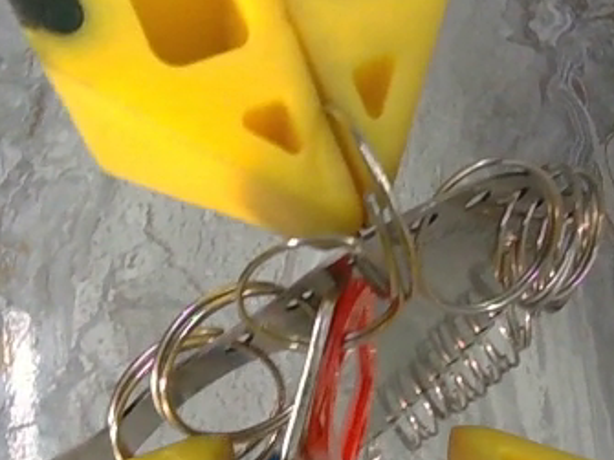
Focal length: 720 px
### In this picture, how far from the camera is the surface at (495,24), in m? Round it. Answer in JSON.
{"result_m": 0.34}

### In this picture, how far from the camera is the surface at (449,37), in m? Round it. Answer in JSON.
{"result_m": 0.34}

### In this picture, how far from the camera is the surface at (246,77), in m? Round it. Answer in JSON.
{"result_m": 0.07}

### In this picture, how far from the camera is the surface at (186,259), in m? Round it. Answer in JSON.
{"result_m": 0.28}

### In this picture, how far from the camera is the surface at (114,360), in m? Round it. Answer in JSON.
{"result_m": 0.26}

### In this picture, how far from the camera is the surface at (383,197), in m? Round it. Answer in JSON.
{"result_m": 0.08}

